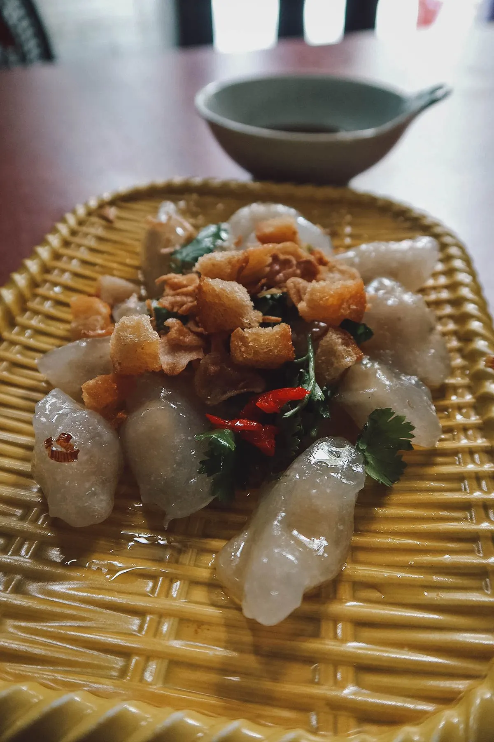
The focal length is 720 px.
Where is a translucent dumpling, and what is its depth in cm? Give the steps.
Pixel: (294, 533)
Endpoints: (244, 614), (351, 445)
Size in pixels = sqrt((351 - 244)^2 + (614 - 445)^2) = 200 px
Physical size: about 4.6 cm
Distance from the camera = focal length * physical size / size in pixels = 720 * 4.6 / 200 = 16.6 cm
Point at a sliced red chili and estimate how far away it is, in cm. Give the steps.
Pixel: (250, 432)
Endpoints: (206, 415), (276, 442)
Size in pixels = sqrt((276 - 206)^2 + (442 - 415)^2) = 75 px
Physical size: about 1.9 cm
Distance from the camera = focal length * physical size / size in pixels = 720 * 1.9 / 75 = 18.2 cm
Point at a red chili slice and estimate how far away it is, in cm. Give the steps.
Pixel: (280, 398)
Endpoints: (256, 405), (306, 389)
Size in pixels = sqrt((306 - 256)^2 + (405 - 389)^2) = 52 px
Physical size: about 1.4 cm
Distance from the camera = focal length * physical size / size in pixels = 720 * 1.4 / 52 = 19.4 cm
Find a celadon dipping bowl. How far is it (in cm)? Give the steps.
Pixel: (309, 123)
Endpoints: (209, 125), (449, 92)
Size in pixels = sqrt((449 - 209)^2 + (125 - 92)^2) = 242 px
Physical size: about 11.0 cm
Distance from the camera = focal length * physical size / size in pixels = 720 * 11.0 / 242 = 32.7 cm
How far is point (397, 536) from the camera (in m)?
0.176
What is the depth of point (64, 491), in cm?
17.5
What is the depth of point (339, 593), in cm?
16.7
